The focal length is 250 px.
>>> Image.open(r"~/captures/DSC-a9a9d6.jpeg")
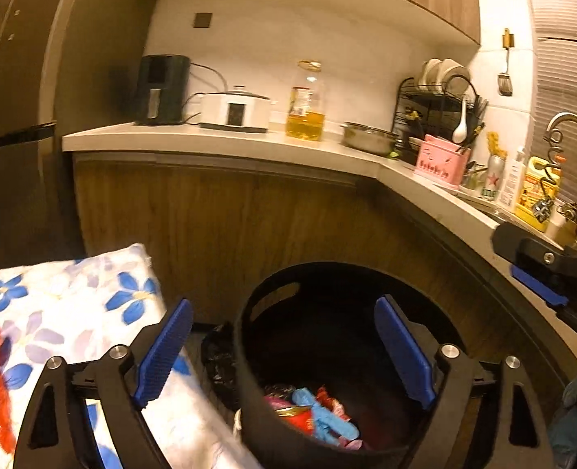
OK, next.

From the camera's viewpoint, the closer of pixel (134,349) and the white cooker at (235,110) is pixel (134,349).
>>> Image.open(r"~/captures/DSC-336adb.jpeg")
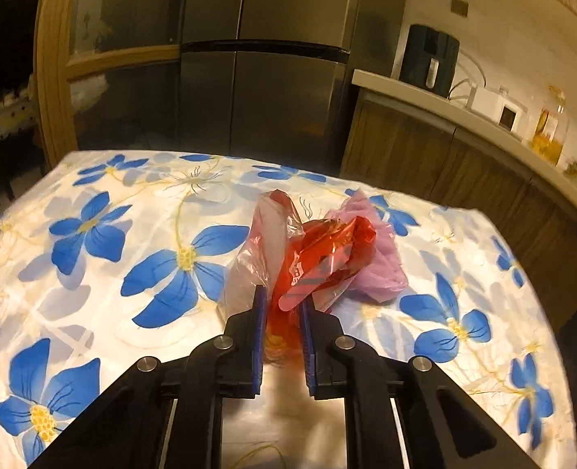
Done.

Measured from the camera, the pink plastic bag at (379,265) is 16.4 centimetres away.
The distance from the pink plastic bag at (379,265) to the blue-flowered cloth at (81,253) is 23.1 centimetres.
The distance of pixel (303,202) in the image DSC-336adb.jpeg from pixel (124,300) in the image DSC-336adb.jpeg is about 18.9 centimetres.
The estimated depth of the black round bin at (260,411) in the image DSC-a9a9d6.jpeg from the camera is 13.7 centimetres.
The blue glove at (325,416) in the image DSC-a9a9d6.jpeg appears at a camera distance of 29.7 centimetres.
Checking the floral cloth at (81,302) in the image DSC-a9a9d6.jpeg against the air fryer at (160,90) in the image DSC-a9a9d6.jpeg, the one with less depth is the floral cloth.
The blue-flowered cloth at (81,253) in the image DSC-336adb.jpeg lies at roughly 15.4 centimetres from the camera.
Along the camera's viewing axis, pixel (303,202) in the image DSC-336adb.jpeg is 25.7 centimetres out.
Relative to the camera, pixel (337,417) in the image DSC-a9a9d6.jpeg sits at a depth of 30.3 centimetres.
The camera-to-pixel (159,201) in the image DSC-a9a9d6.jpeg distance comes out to 67.1 centimetres.
